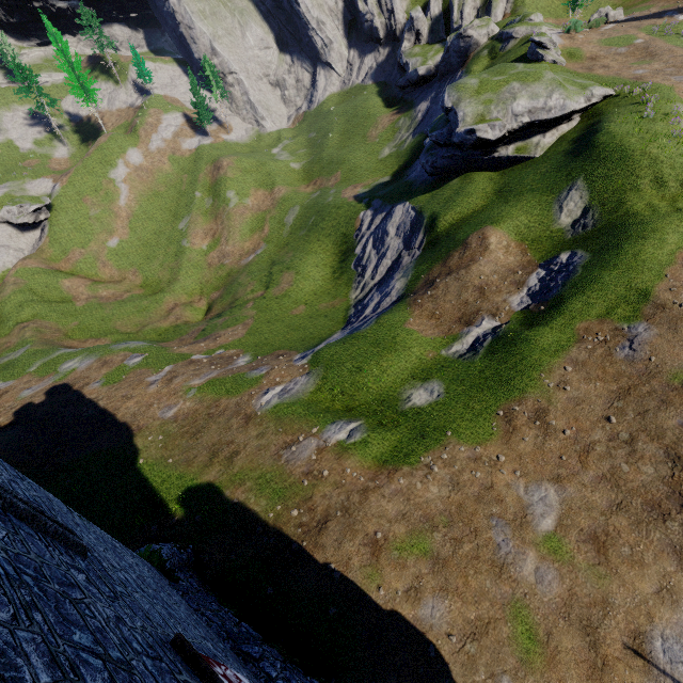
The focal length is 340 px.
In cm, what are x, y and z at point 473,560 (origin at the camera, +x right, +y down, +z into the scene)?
(506, 842, 1311)

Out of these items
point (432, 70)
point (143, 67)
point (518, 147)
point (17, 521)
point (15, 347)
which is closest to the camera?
point (17, 521)

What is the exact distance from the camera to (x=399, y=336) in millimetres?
24469

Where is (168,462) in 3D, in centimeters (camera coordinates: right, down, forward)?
(-1074, 750, 2114)

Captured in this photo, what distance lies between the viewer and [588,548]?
12773 mm

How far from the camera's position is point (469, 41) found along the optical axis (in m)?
45.2

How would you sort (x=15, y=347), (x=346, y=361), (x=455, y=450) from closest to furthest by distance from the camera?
(x=455, y=450) → (x=346, y=361) → (x=15, y=347)

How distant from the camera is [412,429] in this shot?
18703 mm

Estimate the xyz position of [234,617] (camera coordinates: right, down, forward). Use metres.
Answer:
(-3.86, 9.92, 12.28)

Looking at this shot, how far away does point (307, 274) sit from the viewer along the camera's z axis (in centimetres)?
4259

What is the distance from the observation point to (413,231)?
34.8 meters

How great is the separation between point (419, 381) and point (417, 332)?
176 inches

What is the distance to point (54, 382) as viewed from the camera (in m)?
30.8

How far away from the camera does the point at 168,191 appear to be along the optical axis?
6081cm

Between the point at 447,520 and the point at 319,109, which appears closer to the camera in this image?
the point at 447,520

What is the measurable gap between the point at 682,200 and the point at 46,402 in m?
48.8

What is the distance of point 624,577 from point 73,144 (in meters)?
95.3

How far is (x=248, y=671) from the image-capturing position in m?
9.29

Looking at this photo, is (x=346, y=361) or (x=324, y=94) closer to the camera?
(x=346, y=361)

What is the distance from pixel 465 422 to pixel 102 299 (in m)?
51.7

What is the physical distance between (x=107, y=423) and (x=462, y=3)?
71.7 m

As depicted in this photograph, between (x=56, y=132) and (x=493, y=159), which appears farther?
(x=56, y=132)

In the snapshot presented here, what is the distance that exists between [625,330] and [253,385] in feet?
75.6
